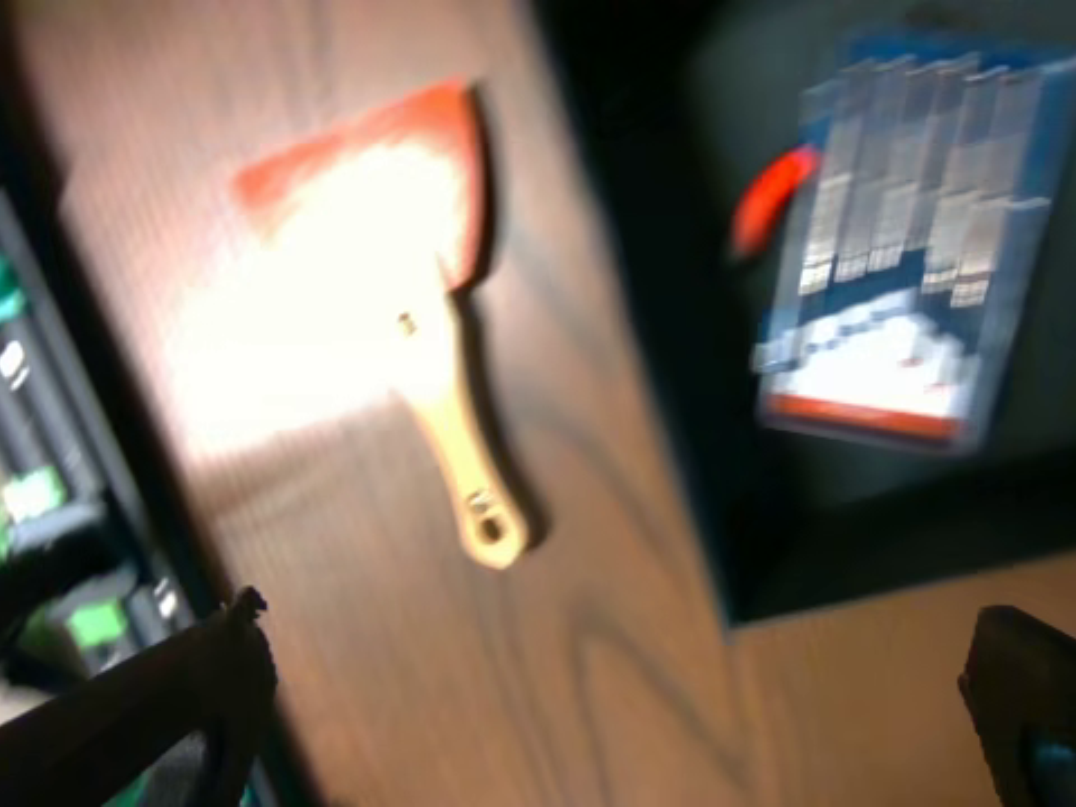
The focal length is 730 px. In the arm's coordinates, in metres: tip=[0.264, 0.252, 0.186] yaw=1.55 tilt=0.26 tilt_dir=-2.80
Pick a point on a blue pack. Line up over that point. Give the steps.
Blue pack: pixel (913, 247)
Going straight down, the gripper lands at: (652, 444)
Error right in the image ≈ 0.085 m
Error up in the image ≈ 0.058 m
Image right, in the arm's axes = (cos(yaw), sin(yaw)) = (cos(1.55), sin(1.55)) = (0.021, 1.000)
Image up, in the arm's axes = (-sin(yaw), cos(yaw)) = (-1.000, 0.021)
Move = error right × image right + error up × image up = 0.085 × (0.021, 1.000) + 0.058 × (-1.000, 0.021) = (-0.056, 0.086) m
Goal = tip + move = (0.264, 0.252) + (-0.056, 0.086) = (0.208, 0.338) m
Length of the move = √((-0.056)² + 0.086²) = 0.103 m
Lined up already (within 0.02 m)? 0.103 ≥ 0.02, so no
